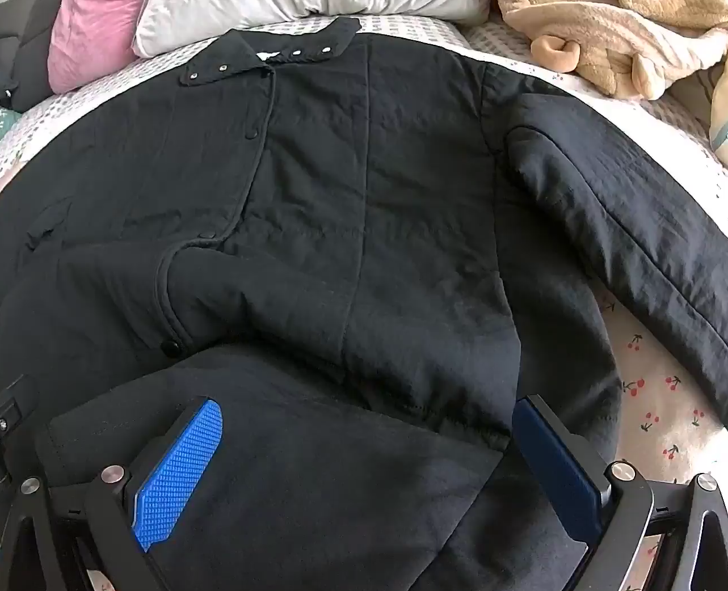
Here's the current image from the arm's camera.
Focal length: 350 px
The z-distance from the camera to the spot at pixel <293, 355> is 19.4cm.
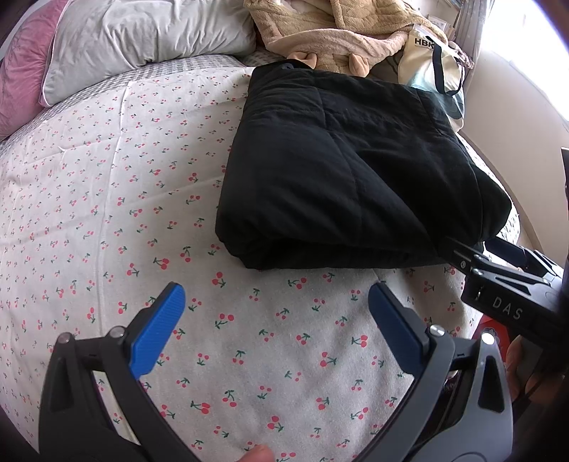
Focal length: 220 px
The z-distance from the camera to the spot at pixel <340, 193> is 16.3cm.
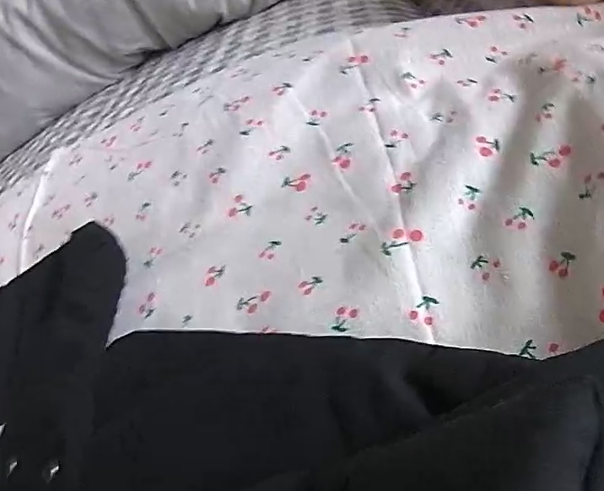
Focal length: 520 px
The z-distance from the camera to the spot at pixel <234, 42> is 51.6cm.
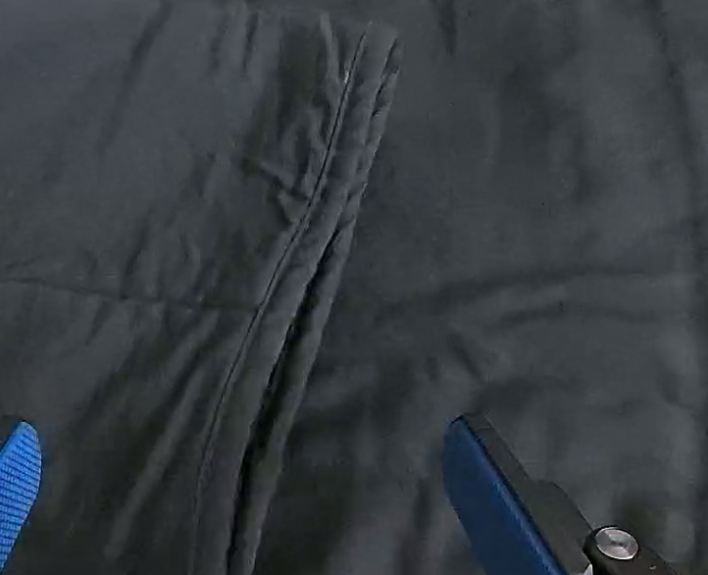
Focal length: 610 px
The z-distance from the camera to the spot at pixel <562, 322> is 13.4cm.
